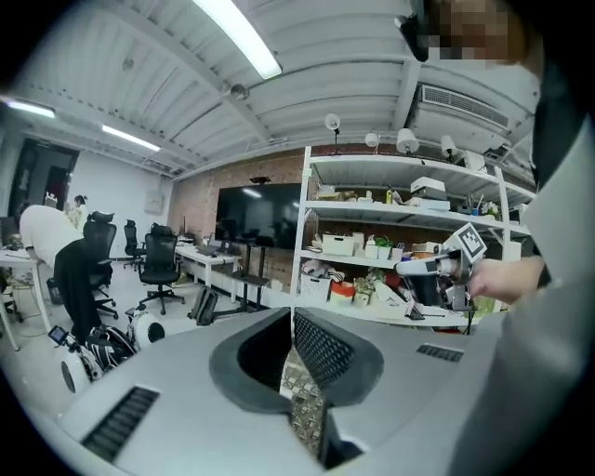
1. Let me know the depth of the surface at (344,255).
around 1.02 metres
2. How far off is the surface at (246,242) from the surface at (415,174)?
around 1.90 metres
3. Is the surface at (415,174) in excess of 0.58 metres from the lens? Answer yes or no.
yes
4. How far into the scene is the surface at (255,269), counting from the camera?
around 2.08 metres
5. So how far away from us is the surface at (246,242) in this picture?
around 1.59 metres
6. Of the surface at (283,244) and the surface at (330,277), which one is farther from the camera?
the surface at (283,244)
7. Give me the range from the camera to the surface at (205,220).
around 2.61 metres
